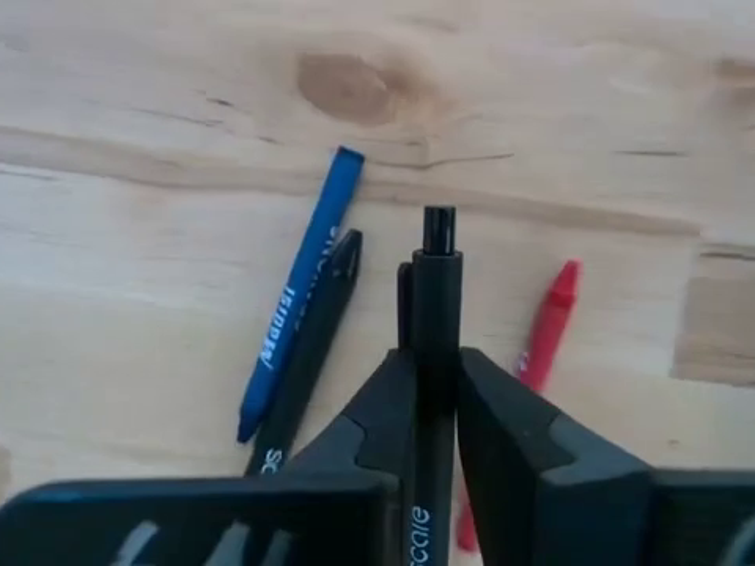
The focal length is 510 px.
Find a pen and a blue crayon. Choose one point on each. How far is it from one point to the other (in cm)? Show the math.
Pen: at (537, 356), depth ≈ 14.1 cm
Blue crayon: at (348, 159), depth ≈ 13.4 cm
Offset across the image ≈ 7.4 cm
Depth offset = 14.1 - 13.4 = 0.7 cm
Straight-line distance = √(offset across the image² + depth offset²) = √(7.4² + 0.7²) = 7.4 cm
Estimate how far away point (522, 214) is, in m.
0.14
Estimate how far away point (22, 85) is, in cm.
13.6
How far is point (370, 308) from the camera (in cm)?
14.2
